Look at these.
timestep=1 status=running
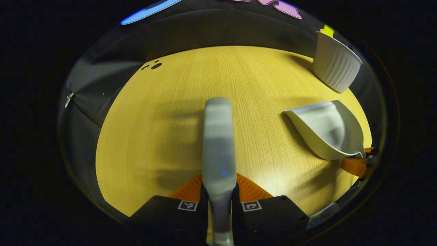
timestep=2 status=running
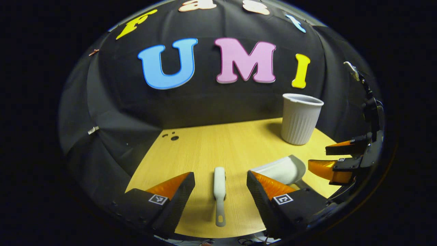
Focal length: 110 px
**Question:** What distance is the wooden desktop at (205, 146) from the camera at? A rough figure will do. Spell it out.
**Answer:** Twenty-one inches.

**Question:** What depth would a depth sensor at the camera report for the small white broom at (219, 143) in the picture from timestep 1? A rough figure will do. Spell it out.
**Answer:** Five inches.

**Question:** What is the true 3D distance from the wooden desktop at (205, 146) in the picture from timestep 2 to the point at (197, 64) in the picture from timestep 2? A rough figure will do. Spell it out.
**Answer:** Eighteen inches.

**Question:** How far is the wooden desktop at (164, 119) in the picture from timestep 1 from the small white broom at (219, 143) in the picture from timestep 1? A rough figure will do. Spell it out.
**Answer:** Five inches.

